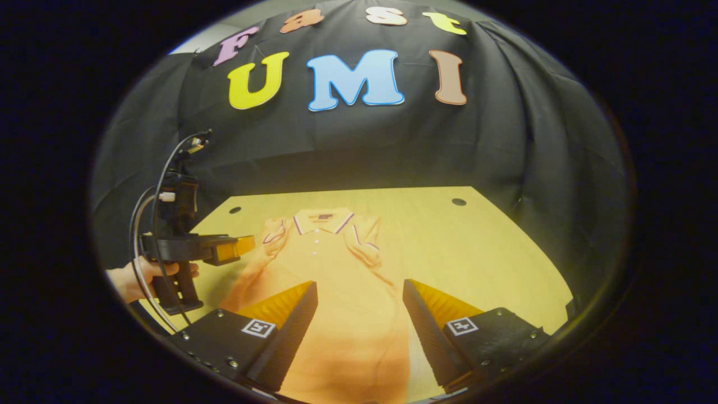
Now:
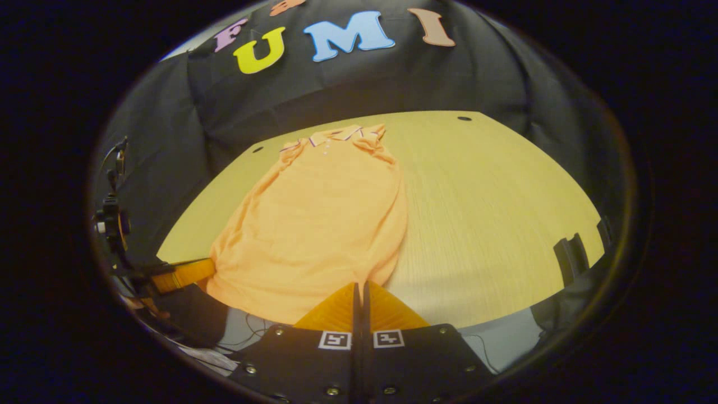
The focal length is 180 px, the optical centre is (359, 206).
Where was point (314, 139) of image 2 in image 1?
[300, 223]
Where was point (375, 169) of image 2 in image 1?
[374, 293]
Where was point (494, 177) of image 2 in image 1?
[488, 297]
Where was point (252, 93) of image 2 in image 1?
[235, 135]
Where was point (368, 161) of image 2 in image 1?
[365, 279]
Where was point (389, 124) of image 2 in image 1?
[382, 207]
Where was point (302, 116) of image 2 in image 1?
[286, 177]
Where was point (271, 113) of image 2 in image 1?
[253, 166]
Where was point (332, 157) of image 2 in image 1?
[323, 263]
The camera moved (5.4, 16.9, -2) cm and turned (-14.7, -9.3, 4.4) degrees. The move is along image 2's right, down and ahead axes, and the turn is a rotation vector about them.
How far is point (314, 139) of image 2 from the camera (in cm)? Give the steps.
Same point in image 1: (300, 223)
Lens distortion: too large to triangulate
Depth by eye ~ 51.2 cm
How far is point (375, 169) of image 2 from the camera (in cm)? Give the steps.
Same point in image 1: (374, 293)
Lens distortion: too large to triangulate
Depth by eye ~ 32.7 cm
